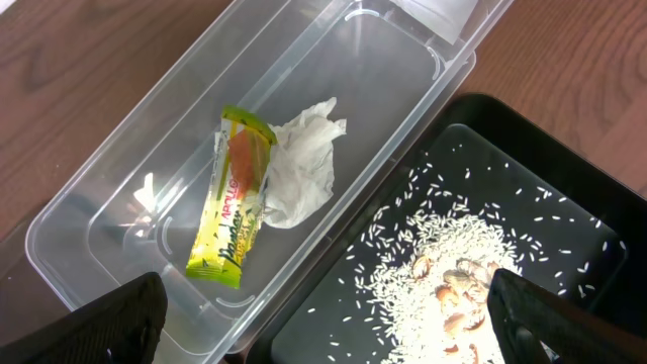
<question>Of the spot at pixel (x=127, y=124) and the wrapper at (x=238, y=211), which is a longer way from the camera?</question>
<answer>The wrapper at (x=238, y=211) sits farther back.</answer>
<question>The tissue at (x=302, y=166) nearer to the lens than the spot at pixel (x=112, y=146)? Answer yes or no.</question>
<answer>No.</answer>
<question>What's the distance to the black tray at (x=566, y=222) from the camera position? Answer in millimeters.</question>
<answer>257 mm, roughly.</answer>
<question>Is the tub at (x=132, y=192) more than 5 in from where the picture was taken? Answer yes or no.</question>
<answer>Yes.</answer>
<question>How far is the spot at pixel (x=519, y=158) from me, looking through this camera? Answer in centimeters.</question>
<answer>I'd estimate 26.6 cm.</answer>
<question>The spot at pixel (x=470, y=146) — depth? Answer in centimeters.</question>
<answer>Looks like 27.5 cm.</answer>
